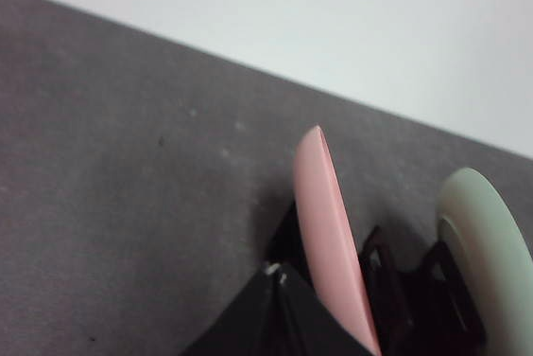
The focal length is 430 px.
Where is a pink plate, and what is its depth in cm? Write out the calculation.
Pixel: (330, 241)
Opposite edges: (304, 253), (354, 241)
Span in pixels = sqrt((354 - 304)^2 + (253 - 241)^2) = 51 px
True span: about 3.2 cm
Depth = focal length * true span / span in pixels = 430 * 3.2 / 51 = 27.0 cm
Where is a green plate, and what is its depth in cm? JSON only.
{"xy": [500, 278], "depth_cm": 30.2}
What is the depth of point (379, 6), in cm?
69.5
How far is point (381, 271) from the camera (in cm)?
42.5
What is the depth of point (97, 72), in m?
0.57
